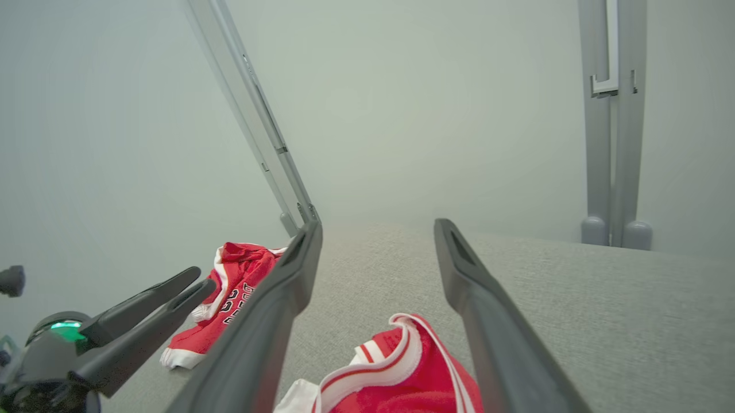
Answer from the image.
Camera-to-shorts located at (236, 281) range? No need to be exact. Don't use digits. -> forty centimetres
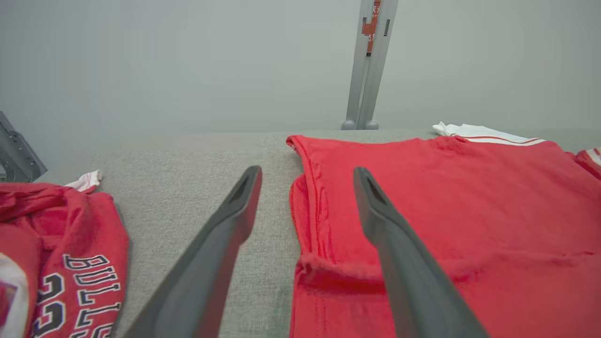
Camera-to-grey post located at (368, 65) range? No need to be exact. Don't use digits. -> fifty-eight centimetres
